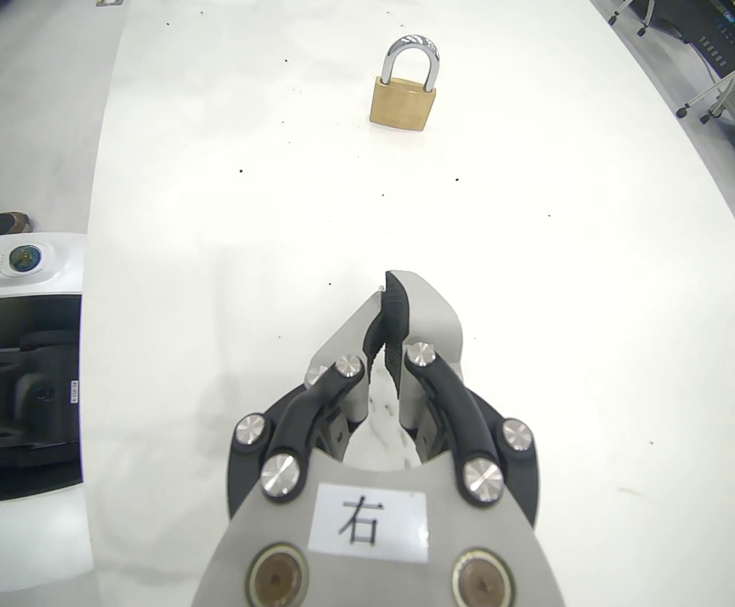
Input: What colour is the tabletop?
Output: The tabletop is white.
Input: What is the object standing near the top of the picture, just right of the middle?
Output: A padlock
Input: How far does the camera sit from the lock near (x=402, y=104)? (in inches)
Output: ~8.1 inches
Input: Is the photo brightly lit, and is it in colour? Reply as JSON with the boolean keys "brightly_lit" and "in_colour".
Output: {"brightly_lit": true, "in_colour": true}
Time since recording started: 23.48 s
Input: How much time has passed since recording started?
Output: 23.48 seconds
